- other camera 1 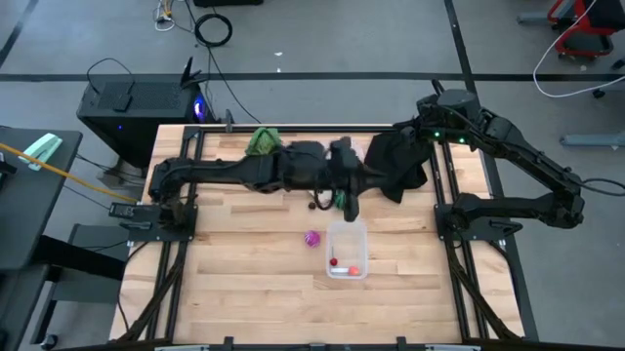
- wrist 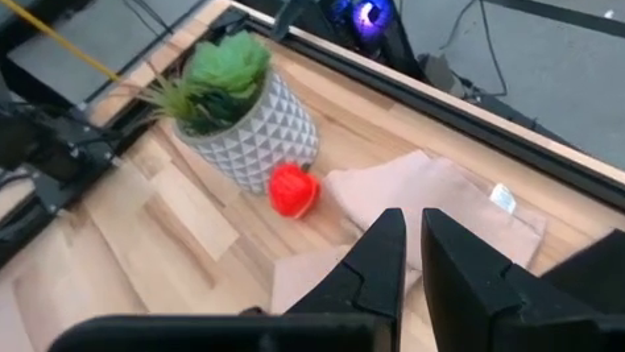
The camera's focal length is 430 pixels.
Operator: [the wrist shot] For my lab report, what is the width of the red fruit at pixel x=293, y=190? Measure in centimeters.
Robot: 6.4 cm
